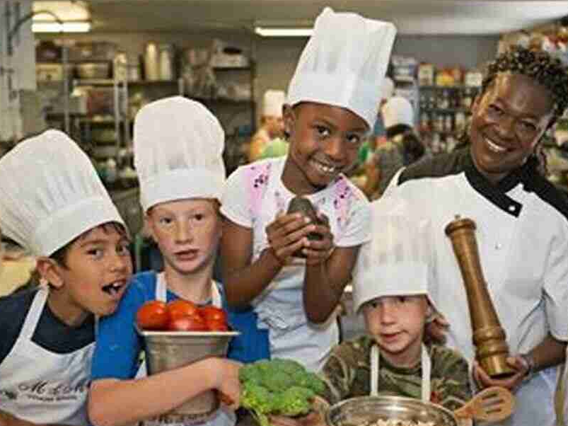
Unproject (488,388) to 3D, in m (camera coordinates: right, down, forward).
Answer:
(0.38, 0.32, 1.43)

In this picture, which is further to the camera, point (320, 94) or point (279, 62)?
point (279, 62)

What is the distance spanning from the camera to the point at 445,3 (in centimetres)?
527

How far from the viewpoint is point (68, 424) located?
1.61 meters

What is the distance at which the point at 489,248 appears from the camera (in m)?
1.77

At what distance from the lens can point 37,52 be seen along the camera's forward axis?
7.72 meters

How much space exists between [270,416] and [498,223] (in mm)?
763

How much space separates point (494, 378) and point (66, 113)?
5.78 meters

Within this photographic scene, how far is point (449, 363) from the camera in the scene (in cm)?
156

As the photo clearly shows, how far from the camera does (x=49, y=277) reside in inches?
62.8

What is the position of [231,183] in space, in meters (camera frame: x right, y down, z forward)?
(-0.11, -0.06, 1.67)

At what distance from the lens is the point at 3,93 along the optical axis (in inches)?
197

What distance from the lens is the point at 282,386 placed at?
1264 millimetres

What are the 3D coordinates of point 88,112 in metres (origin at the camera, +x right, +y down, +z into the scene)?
(-1.83, -0.94, 7.55)

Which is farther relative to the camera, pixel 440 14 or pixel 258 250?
pixel 440 14

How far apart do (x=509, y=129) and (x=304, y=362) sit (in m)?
0.68

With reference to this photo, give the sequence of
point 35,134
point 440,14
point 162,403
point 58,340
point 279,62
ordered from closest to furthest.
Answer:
point 162,403, point 58,340, point 35,134, point 440,14, point 279,62

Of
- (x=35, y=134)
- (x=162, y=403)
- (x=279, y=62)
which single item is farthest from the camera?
(x=279, y=62)

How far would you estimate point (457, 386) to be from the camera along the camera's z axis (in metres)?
1.53

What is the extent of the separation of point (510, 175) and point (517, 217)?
0.10m

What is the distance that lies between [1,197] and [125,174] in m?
4.99

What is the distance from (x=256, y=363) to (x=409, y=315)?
1.21 ft
